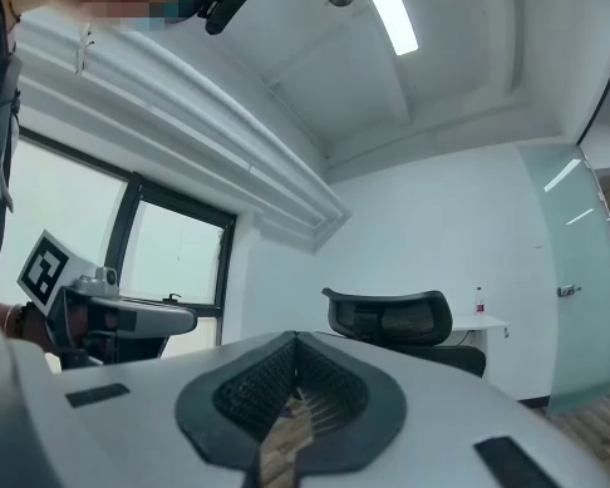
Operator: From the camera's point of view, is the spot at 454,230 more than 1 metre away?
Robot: Yep
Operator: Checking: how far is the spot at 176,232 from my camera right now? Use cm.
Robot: Close to 134.5 centimetres.
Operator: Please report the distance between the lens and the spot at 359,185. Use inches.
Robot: 91.3 inches, roughly.
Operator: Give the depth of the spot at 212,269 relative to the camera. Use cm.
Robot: About 159.4 centimetres from the camera.
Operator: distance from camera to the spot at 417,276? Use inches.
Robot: About 65.8 inches.
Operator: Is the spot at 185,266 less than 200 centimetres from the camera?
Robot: Yep
